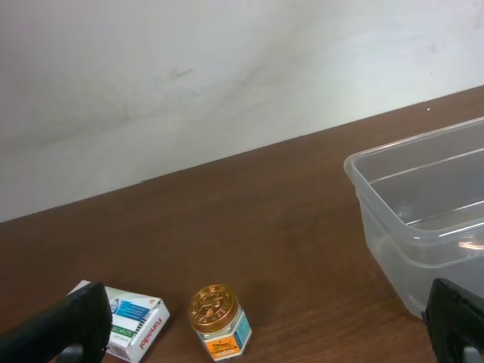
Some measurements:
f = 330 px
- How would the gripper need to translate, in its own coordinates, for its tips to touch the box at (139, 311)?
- 4.8 in to the left, 6.6 in down, 5.8 in forward
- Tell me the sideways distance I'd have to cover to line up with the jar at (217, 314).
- 1.6 in to the left
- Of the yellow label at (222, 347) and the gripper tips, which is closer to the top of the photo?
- the gripper tips
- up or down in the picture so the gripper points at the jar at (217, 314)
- down
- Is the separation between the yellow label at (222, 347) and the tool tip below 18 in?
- yes
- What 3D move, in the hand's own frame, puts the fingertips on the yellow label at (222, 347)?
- 1.5 in to the left, 6.4 in down, 4.2 in forward
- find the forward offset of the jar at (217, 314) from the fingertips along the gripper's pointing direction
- 4.4 in
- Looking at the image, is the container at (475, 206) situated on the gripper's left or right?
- right
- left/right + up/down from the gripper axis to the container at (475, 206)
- 8.8 in to the right, 4.2 in down
